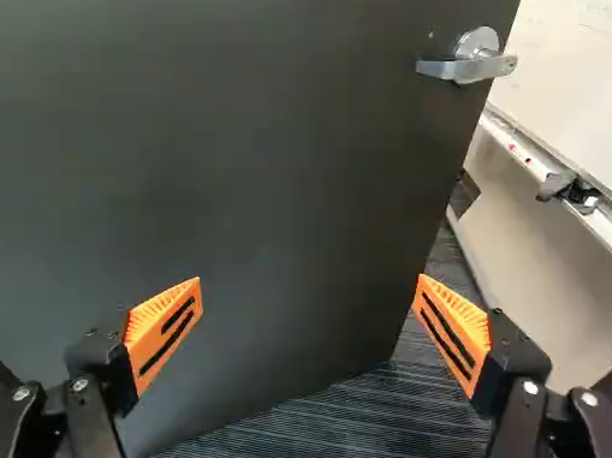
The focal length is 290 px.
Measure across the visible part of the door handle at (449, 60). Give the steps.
Physical size ≈ 13.3 cm
Edge pixels: (416, 67), (498, 50)
Size in the image = √((498 - 416)² + (67 - 50)²) = 84 px
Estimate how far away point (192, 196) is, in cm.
42.9
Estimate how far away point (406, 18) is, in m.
0.393
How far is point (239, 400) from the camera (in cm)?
83.6
